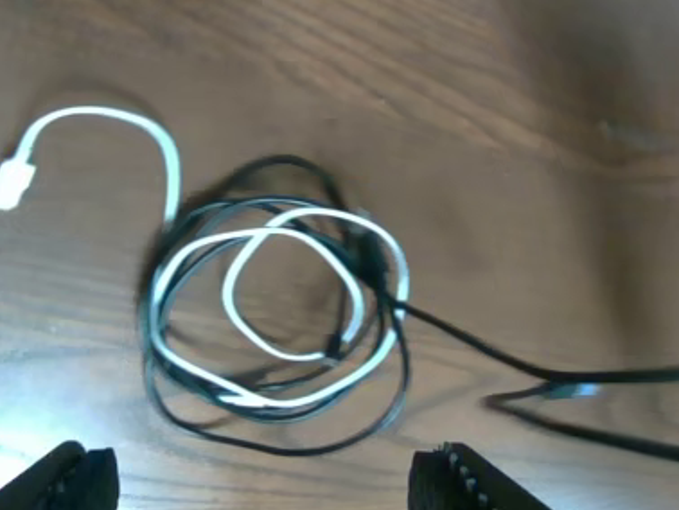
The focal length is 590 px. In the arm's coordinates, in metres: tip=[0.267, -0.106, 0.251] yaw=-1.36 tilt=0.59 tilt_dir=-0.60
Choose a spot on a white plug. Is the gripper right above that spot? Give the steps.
White plug: pixel (17, 171)
Going straight down, the gripper lands at: (62, 302)
Error right in the picture ≈ -0.022 m
Error up in the picture ≈ 0.072 m
Picture right, in the arm's axes = (cos(yaw), sin(yaw)) = (cos(-1.36), sin(-1.36)) = (0.209, -0.978)
Picture up, in the arm's axes = (-sin(yaw), cos(yaw)) = (0.978, 0.209)
Move = error right * picture right + error up * picture up = -0.022 * (0.209, -0.978) + 0.072 * (0.978, 0.209) = (0.066, 0.037) m
Target = tip + move = (0.267, -0.106) + (0.066, 0.037) = (0.333, -0.069) m
Distance to move = sqrt(0.066^2 + 0.037^2) = 0.076 m
Lined up (within 0.02 m)? 0.076 >= 0.02, so no
